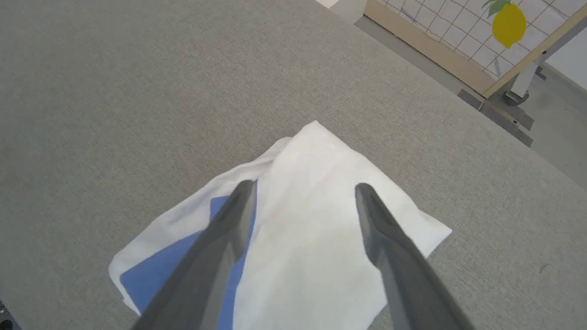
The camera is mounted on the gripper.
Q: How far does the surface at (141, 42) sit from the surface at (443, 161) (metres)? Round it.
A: Roughly 0.37 m
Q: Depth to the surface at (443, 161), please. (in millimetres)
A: Roughly 271 mm
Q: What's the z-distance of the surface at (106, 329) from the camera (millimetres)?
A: Roughly 211 mm
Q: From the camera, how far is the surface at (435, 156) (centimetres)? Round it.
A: Roughly 27 cm
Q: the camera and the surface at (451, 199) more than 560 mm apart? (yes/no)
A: No
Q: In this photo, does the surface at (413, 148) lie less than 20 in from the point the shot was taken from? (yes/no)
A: Yes
